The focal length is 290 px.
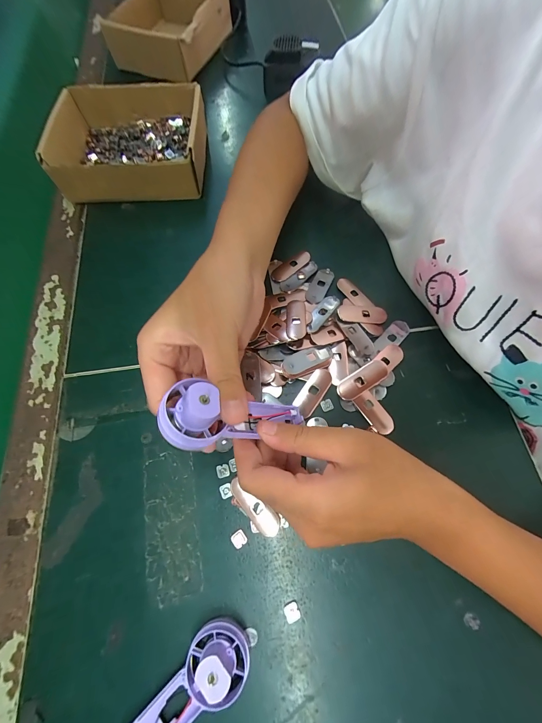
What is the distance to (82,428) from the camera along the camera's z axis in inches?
10.13

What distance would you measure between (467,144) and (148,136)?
0.374m

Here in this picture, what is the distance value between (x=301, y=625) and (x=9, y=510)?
9.58 inches

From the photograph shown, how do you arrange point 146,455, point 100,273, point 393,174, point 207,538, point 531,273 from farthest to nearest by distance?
point 100,273, point 393,174, point 146,455, point 207,538, point 531,273

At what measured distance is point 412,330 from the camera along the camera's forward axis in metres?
0.288

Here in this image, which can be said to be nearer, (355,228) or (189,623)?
(189,623)

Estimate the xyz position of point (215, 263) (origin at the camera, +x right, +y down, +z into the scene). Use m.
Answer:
(-0.036, -0.063, 0.188)

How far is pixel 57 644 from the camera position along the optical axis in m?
0.202

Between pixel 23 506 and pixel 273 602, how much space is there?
0.213 metres

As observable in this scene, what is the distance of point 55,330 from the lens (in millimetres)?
294

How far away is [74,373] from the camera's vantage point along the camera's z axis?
10.93 inches

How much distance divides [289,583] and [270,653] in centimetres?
4.2

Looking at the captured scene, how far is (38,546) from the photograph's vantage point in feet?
0.743

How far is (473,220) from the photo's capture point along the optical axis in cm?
20.6

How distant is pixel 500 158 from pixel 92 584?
402 mm

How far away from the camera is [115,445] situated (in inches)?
9.91

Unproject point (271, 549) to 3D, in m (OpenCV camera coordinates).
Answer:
(0.000, 0.144, 0.222)

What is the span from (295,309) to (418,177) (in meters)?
0.155

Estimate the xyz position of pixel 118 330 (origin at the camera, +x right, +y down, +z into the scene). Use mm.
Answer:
(-153, -32, 291)

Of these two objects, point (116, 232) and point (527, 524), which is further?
point (116, 232)

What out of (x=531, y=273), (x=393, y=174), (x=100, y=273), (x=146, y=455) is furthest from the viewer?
(x=100, y=273)

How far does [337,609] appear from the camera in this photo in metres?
0.206
